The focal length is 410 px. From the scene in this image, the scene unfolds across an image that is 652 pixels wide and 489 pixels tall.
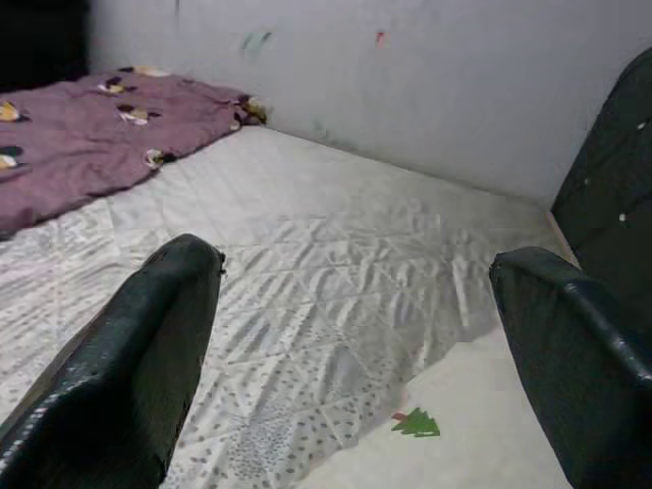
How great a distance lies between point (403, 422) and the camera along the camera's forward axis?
410mm

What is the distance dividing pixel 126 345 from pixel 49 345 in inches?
23.48

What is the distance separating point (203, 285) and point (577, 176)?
134.4cm

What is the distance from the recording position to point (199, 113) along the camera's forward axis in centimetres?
137.0

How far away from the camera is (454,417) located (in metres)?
0.399

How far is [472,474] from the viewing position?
344mm

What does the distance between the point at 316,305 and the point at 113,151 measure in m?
0.690

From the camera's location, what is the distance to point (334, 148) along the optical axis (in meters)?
1.444

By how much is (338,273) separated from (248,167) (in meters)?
0.497

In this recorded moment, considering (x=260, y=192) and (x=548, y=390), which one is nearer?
(x=548, y=390)

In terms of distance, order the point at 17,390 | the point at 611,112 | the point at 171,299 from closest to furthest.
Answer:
the point at 171,299 < the point at 17,390 < the point at 611,112

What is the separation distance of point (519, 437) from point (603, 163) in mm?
958

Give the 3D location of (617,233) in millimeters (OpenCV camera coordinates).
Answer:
(639, -21, 908)

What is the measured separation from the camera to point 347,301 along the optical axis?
73.8cm

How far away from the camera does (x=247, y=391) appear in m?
0.537

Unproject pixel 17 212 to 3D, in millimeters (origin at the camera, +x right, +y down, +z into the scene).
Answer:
(-543, -55, 736)

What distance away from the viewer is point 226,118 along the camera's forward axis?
139.2 centimetres

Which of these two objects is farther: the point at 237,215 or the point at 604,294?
the point at 237,215

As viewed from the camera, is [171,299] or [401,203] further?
[401,203]

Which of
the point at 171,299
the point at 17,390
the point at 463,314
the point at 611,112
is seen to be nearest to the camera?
the point at 171,299

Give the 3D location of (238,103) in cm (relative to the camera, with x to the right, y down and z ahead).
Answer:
(-29.9, -48.2, 143.6)

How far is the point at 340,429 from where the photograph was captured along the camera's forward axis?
1.702 feet

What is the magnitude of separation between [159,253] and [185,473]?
1.448ft
